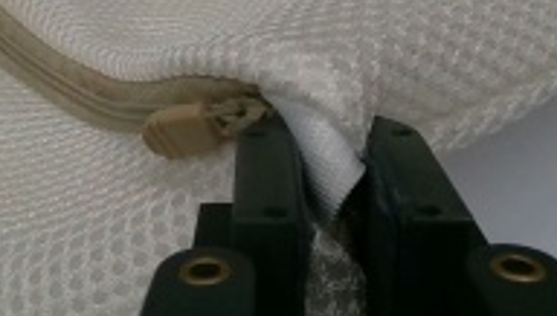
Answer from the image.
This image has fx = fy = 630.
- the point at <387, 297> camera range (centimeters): 8
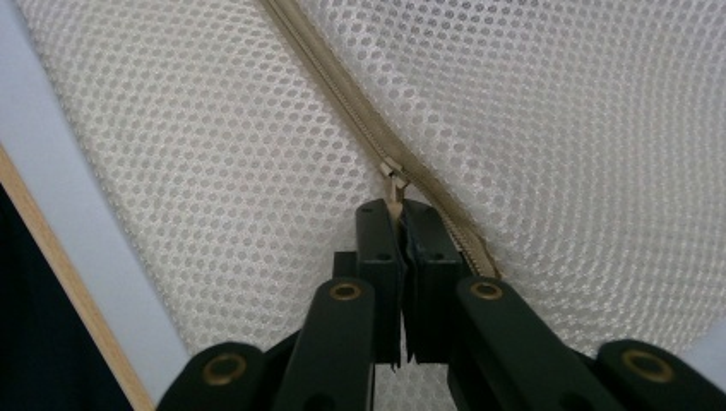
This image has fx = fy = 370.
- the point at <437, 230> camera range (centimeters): 8
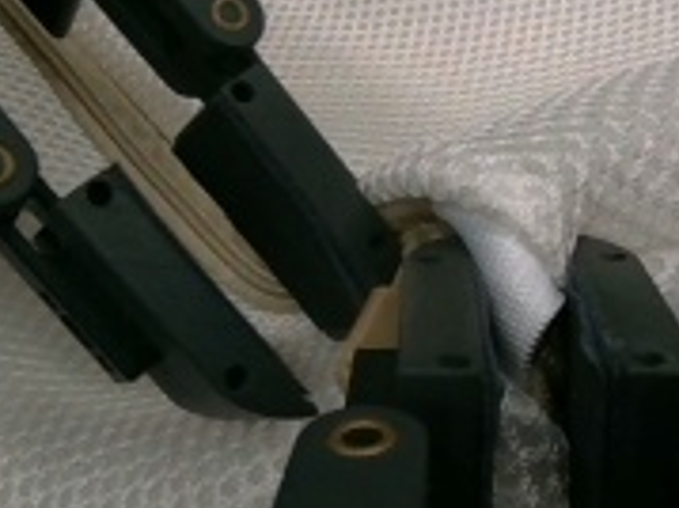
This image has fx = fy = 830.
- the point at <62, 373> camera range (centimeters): 15
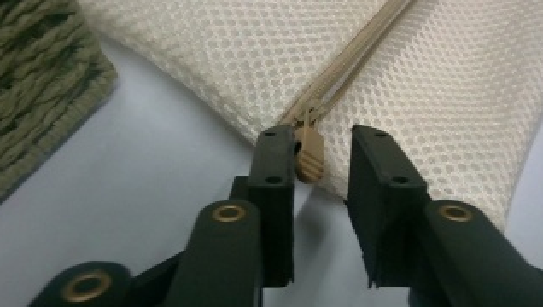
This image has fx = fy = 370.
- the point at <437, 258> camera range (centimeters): 6
